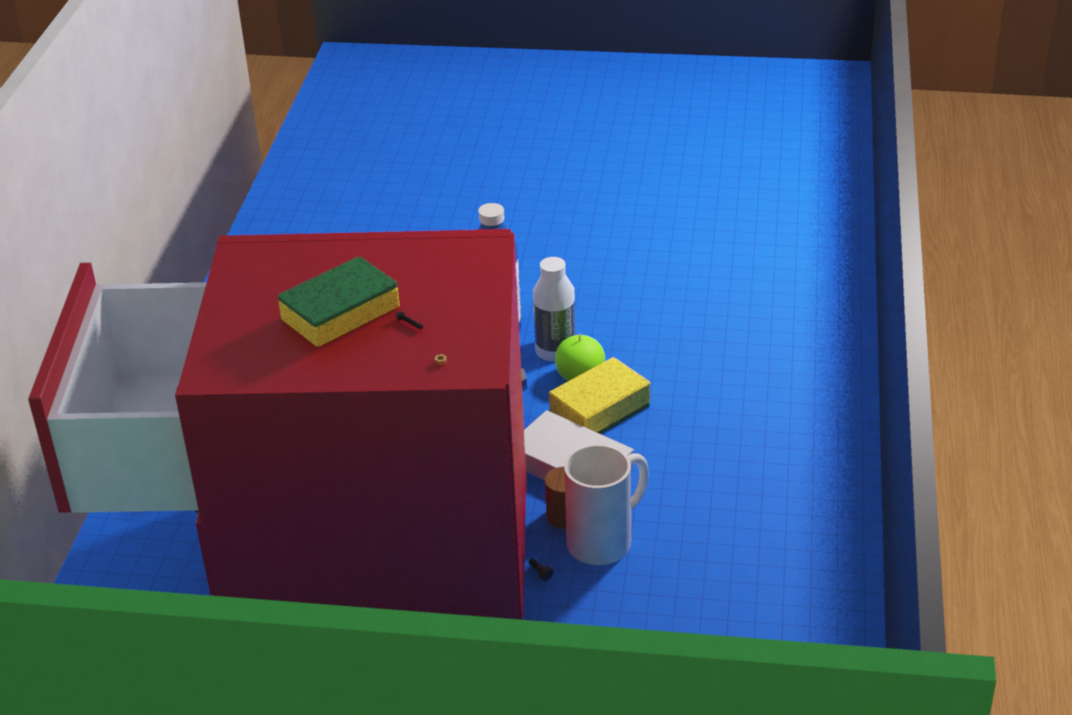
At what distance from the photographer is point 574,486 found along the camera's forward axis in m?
1.81

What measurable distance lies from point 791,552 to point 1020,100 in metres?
2.53

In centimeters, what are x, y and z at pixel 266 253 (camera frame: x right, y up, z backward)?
(-27.2, 10.5, -176.3)

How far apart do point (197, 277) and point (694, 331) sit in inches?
35.69

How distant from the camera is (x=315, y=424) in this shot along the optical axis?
1.60 metres

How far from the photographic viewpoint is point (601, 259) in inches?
91.52

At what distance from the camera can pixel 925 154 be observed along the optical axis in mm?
3929

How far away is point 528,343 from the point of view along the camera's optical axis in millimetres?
2182

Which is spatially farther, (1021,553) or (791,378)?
(1021,553)

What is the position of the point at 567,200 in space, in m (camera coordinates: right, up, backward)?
(0.044, 0.219, -2.442)

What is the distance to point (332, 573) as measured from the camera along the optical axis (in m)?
1.72

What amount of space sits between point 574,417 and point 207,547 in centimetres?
49.8

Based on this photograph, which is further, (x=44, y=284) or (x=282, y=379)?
(x=44, y=284)

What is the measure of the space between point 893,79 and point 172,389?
959 mm

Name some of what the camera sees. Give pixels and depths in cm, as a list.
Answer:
- bottle (553, 308): 210.3 cm
- mug (600, 501): 181.2 cm

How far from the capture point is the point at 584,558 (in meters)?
1.87

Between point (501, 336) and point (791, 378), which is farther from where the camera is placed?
point (791, 378)

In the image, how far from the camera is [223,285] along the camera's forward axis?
1720mm
